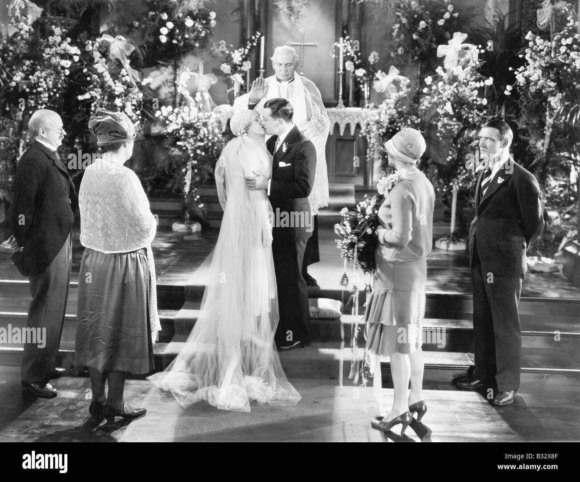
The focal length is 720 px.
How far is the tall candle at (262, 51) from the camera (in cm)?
616.0
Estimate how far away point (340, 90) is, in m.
7.363
